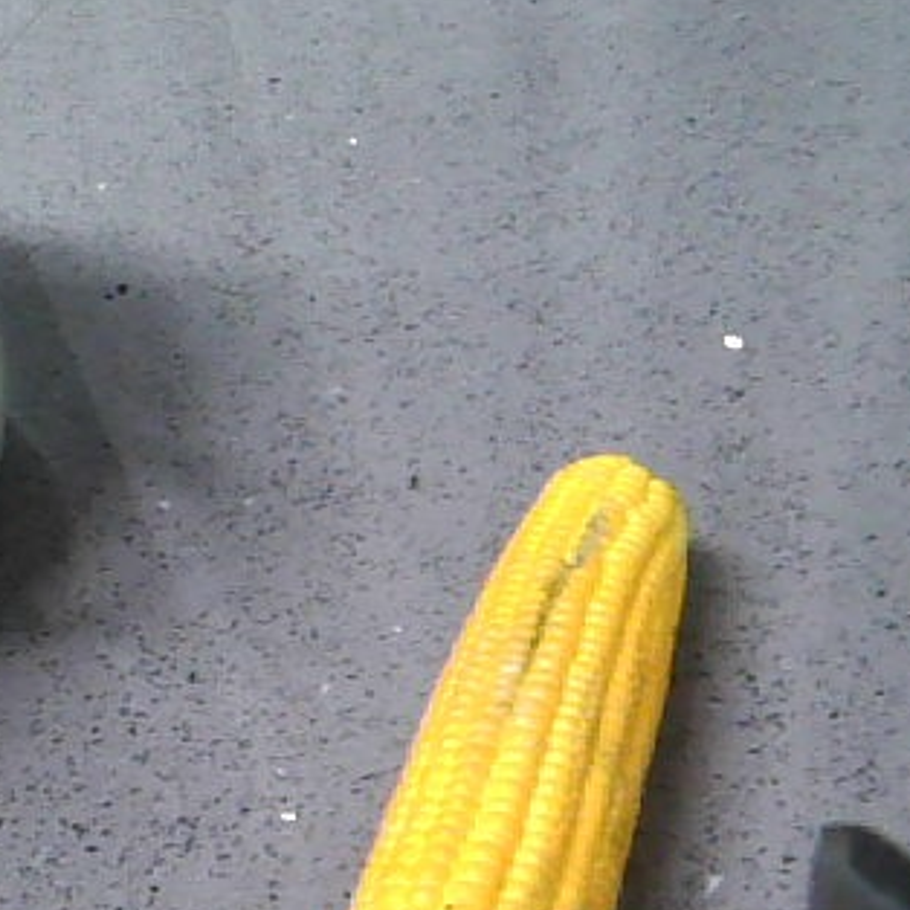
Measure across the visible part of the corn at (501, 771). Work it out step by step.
True size ≈ 4.8 cm
Edges: (415, 740), (638, 821)
Size in the image = √((638 - 415)² + (821 - 740)²) = 237 px
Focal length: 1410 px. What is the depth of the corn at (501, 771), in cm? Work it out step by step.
Depth = focal length · true size / size in the image = 1410 · 4.8 / 237 = 28.6 cm
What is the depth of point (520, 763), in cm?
27.6
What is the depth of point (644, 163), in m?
0.501
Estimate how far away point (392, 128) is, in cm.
54.0
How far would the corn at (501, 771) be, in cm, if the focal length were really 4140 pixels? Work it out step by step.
Depth = focal length · true size / size in the image = 4140 · 4.8 / 237 = 83.8 cm
